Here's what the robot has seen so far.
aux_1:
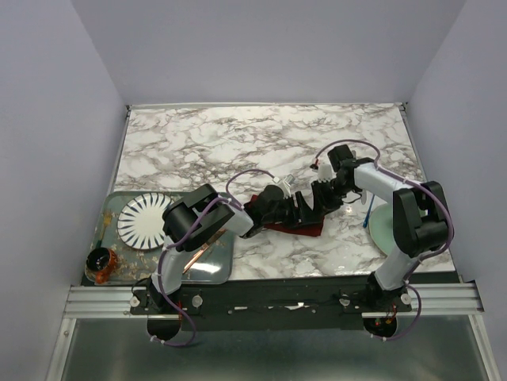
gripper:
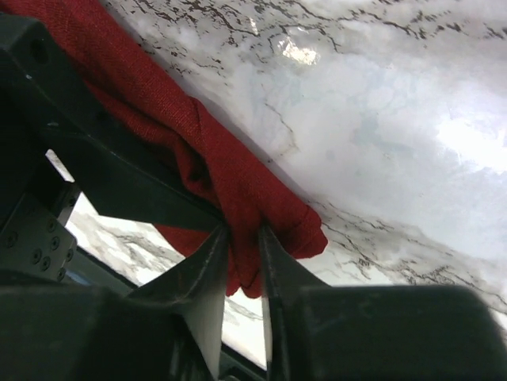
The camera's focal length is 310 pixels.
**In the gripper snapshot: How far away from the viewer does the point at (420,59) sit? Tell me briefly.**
The depth is 9.7cm.

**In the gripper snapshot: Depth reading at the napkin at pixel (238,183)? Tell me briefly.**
13.9cm.

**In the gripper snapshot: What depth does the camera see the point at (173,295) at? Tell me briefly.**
Roughly 7.2cm.

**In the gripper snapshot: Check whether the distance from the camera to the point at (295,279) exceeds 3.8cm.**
yes

